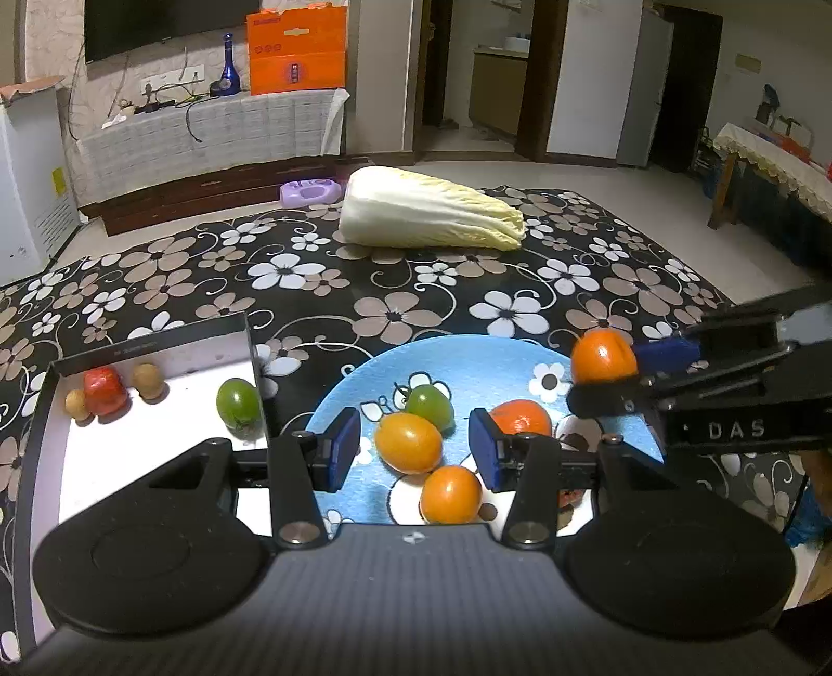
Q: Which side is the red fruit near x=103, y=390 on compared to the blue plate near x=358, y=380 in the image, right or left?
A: left
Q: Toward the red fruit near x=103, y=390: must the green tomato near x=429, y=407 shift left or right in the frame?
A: left
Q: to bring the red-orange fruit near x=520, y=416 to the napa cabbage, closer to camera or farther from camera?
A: farther
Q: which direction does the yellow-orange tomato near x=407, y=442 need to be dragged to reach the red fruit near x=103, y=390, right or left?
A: left
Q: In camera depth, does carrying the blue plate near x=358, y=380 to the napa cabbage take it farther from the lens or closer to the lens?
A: farther
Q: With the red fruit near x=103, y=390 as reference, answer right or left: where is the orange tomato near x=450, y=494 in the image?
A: right
